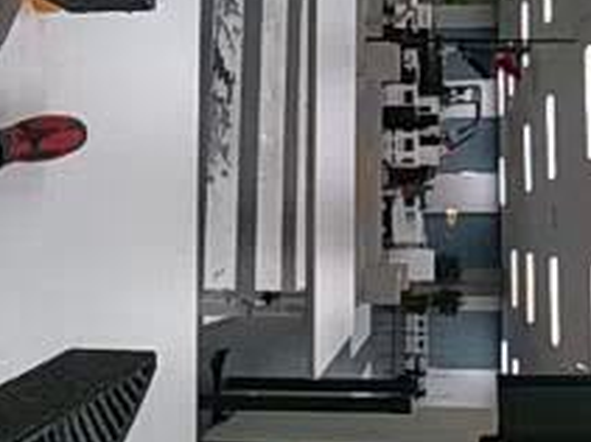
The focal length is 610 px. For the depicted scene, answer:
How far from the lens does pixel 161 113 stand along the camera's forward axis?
582mm

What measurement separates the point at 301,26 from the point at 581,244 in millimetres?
4599

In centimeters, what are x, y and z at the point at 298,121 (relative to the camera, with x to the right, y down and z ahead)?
(2.9, -70.1, 426.5)

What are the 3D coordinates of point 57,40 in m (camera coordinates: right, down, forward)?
(-0.161, -0.125, 0.431)

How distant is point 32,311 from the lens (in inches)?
16.37

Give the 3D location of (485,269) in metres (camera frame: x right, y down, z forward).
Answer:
(3.814, 0.983, 11.882)

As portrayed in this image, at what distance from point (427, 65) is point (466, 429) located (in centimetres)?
820.8

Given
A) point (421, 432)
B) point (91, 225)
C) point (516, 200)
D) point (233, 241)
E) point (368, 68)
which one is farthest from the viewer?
point (516, 200)

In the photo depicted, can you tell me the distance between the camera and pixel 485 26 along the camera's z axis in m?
10.589

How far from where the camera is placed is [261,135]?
137.64 inches

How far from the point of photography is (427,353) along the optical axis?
1267.8cm

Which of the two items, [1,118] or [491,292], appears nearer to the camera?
[1,118]

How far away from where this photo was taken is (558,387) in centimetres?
163.3

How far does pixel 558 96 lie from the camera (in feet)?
25.717

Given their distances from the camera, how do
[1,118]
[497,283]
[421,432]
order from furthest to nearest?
[497,283]
[421,432]
[1,118]

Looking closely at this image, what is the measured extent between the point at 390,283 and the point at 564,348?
2.664 metres

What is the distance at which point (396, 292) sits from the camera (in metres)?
6.863

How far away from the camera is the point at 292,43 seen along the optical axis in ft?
13.579

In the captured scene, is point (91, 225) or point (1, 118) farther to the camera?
point (91, 225)

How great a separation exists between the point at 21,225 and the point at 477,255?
1215.2 centimetres

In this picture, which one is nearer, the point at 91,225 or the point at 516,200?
the point at 91,225

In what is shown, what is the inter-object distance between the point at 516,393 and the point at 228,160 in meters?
1.780

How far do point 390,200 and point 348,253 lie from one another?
794.7 cm
